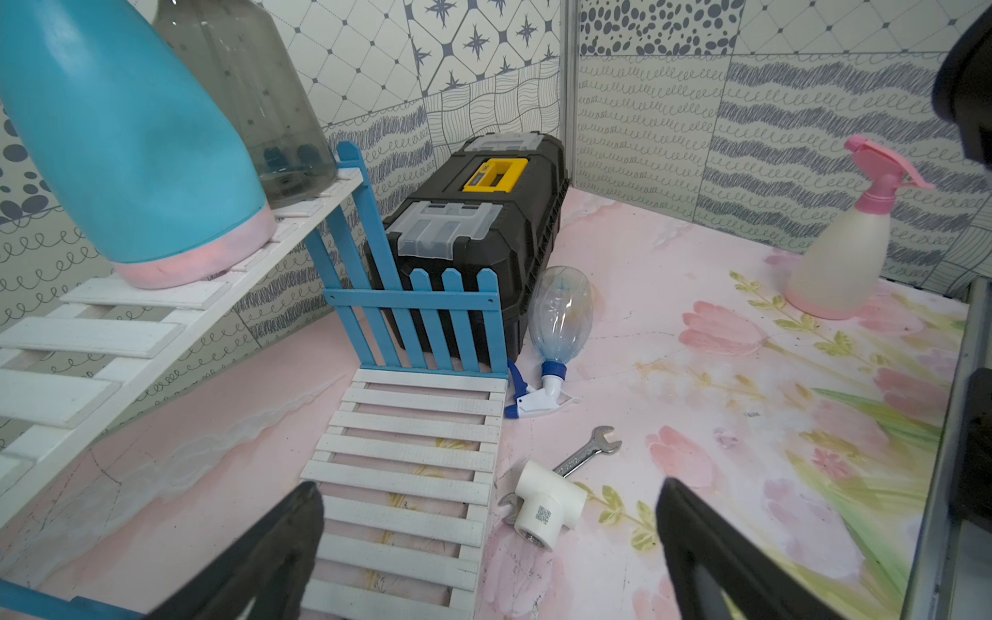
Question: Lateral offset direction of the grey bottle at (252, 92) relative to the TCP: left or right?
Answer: left

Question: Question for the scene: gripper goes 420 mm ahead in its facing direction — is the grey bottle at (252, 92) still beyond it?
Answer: no

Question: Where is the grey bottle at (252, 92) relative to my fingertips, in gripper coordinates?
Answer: 150 mm to the left, then 100 mm up, then 191 mm forward

